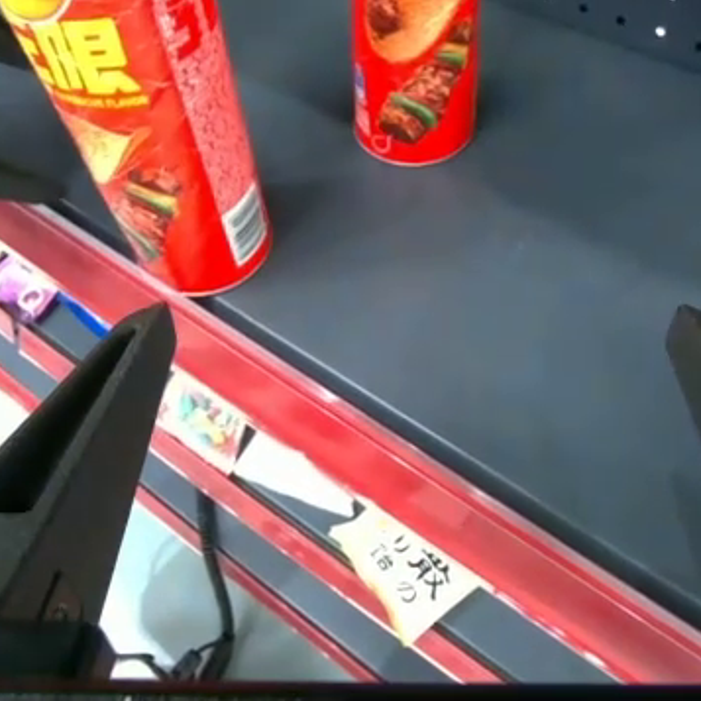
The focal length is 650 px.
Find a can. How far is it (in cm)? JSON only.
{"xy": [124, 52], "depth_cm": 19.2}
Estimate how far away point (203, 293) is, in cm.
29.5
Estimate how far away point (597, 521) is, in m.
0.234
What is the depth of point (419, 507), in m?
0.265
